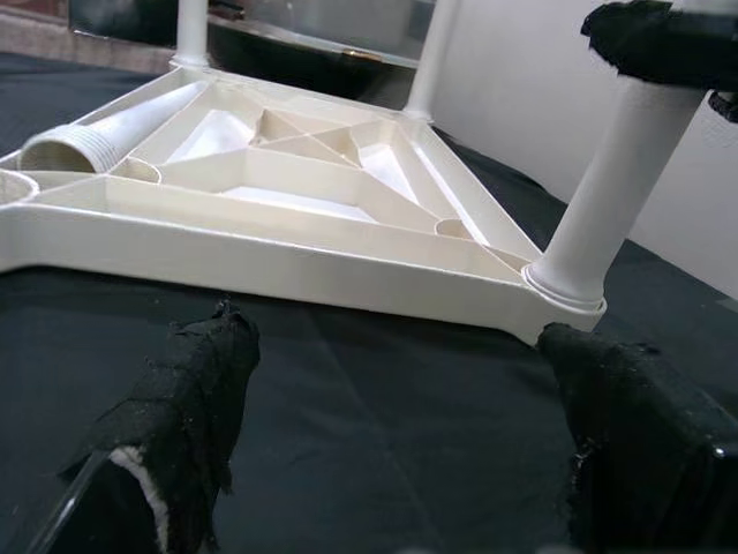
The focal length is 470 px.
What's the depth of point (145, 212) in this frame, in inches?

10.2 inches.

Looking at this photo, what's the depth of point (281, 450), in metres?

0.180 metres.

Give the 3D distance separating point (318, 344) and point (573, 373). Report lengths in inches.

6.4 inches.

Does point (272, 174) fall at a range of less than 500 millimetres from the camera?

Yes.

